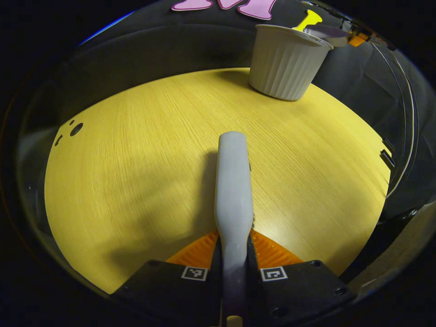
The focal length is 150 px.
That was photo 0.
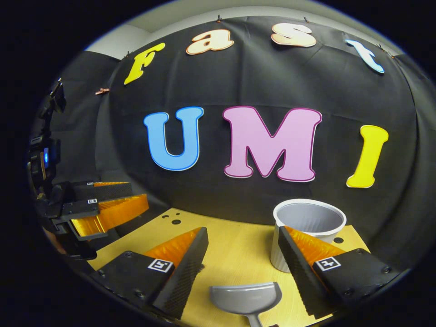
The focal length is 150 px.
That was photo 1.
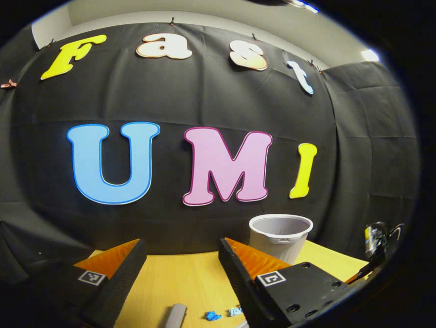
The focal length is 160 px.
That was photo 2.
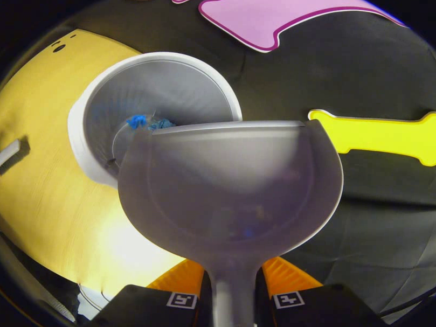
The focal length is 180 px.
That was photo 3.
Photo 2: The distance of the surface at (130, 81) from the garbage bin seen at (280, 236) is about 0.73 m.
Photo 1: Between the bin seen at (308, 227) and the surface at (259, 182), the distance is 0.30 m.
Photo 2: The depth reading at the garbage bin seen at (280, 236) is 0.38 m.
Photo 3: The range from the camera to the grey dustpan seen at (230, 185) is 0.17 m.
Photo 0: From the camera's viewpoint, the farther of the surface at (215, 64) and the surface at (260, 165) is the surface at (215, 64).
